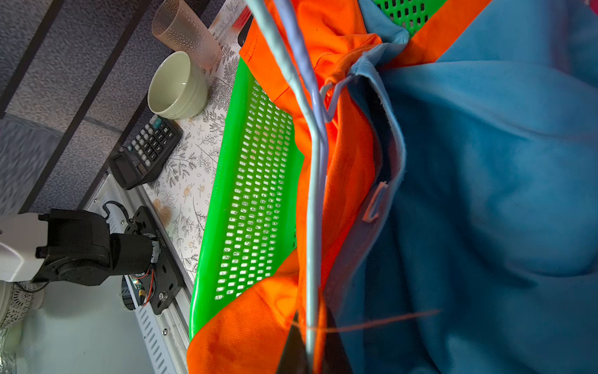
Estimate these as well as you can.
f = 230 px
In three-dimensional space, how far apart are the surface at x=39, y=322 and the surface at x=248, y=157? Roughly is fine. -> Approx. 72 centimeters.
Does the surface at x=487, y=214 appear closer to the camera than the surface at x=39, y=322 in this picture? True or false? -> True.
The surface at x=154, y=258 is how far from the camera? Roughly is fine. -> Approx. 40 centimeters.
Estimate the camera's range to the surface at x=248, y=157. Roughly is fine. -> Approx. 27 centimeters.
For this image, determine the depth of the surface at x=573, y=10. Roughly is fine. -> Approx. 13 centimeters.
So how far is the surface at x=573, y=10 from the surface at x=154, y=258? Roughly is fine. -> Approx. 54 centimeters.
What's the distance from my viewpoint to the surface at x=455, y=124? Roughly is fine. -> Approx. 16 centimeters.
